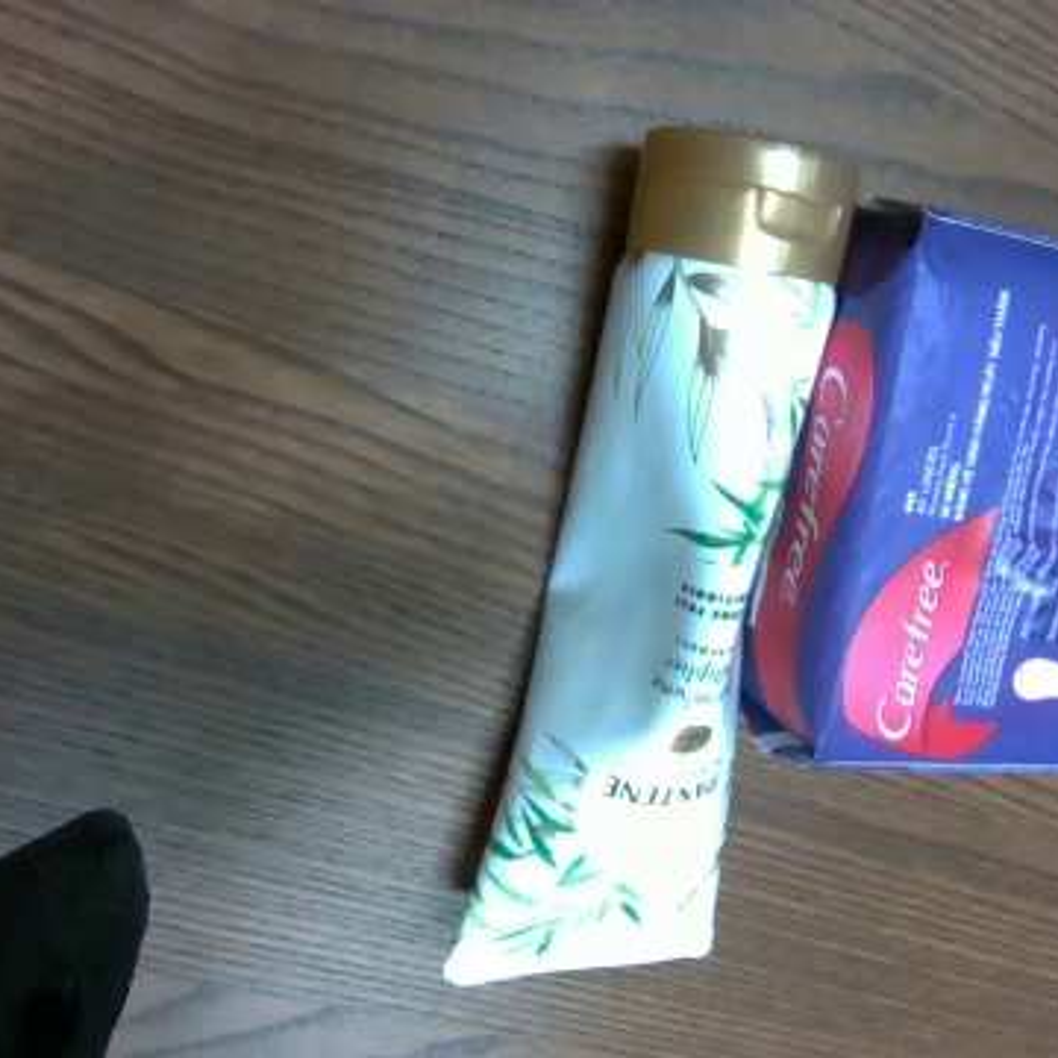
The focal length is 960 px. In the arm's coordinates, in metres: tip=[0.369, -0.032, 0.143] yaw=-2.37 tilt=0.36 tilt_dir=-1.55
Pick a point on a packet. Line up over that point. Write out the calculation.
Packet: pixel (1009, 612)
Going straight down, the gripper lands at: (478, 552)
Error right in the picture ≈ 0.110 m
Error up in the picture ≈ -0.006 m
Picture right, in the arm's axes = (cos(yaw), sin(yaw)) = (cos(-2.37), sin(-2.37)) = (-0.717, -0.697)
Picture up, in the arm's axes = (-sin(yaw), cos(yaw)) = (0.697, -0.717)
Move = error right * picture right + error up * picture up = 0.110 * (-0.717, -0.697) + (-0.006) * (0.697, -0.717) = (-0.083, -0.072) m
New position = tip + move = (0.369, -0.032) + (-0.083, -0.072) = (0.286, -0.104) m
Distance to move = sqrt((-0.083)^2 + (-0.072)^2) = 0.110 m
Lined up before the move (within 0.02 m)? 0.110 >= 0.02, so no
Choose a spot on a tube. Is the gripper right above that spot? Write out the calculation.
Tube: pixel (598, 880)
Going straight down, the gripper lands at: (478, 552)
Error right in the picture ≈ 0.024 m
Error up in the picture ≈ -0.075 m
Picture right, in the arm's axes = (cos(yaw), sin(yaw)) = (cos(-2.37), sin(-2.37)) = (-0.717, -0.697)
Picture up, in the arm's axes = (-sin(yaw), cos(yaw)) = (0.697, -0.717)
Move = error right * picture right + error up * picture up = 0.024 * (-0.717, -0.697) + (-0.075) * (0.697, -0.717) = (-0.069, 0.037) m
New position = tip + move = (0.369, -0.032) + (-0.069, 0.037) = (0.300, 0.005) m
Distance to move = sqrt((-0.069)^2 + 0.037^2) = 0.078 m
Lined up (within 0.02 m)? 0.078 >= 0.02, so no
